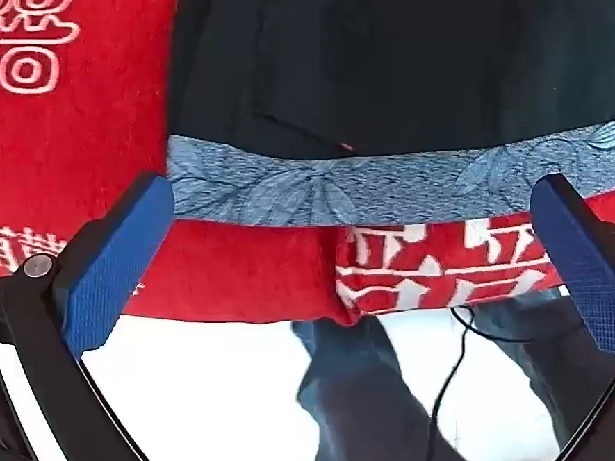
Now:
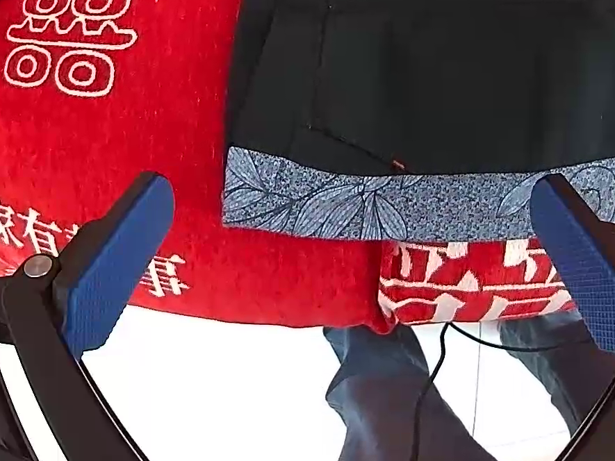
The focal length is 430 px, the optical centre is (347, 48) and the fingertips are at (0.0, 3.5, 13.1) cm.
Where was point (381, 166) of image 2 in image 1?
[329, 149]
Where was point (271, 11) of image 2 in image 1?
out of view
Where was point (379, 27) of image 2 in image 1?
[321, 7]
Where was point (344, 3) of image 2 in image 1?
out of view
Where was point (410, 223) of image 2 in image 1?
[361, 207]
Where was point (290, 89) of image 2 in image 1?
[232, 72]
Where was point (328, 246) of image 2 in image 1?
[280, 234]
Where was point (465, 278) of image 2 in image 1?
[425, 263]
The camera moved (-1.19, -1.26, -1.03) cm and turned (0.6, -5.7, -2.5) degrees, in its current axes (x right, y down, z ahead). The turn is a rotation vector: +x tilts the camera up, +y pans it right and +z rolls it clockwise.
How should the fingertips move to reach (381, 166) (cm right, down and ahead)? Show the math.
Match in image 1: (329, 149)
Lens distortion: too large to triangulate
Depth ≈ 30.0 cm
Right of the camera ≈ 2.5 cm
Down from the camera ≈ 8.4 cm
From the fingertips = (right, down, depth) - fingertips = (2.5, 8.4, 30.0) - (0.0, 3.5, 13.1) = (2.5, 4.9, 16.9) cm
Between the fingers? no
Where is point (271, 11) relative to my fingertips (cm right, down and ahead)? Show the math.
Match in image 1: out of view, so can't triangulate
Depth ≈ 37.3 cm
Right of the camera = (x - centre x) · depth / focal length = (271 - 347) · 37.3 / 430 = -6.6 cm
Down from the camera = (y - centre y) · depth / focal length = (11 - 48) · 37.3 / 430 = -3.2 cm
From the fingertips = (right, down, depth) - fingertips = (-6.6, -3.2, 37.3) - (0.0, 3.5, 13.1) = (-6.6, -6.7, 24.2) cm
Between the fingers? no
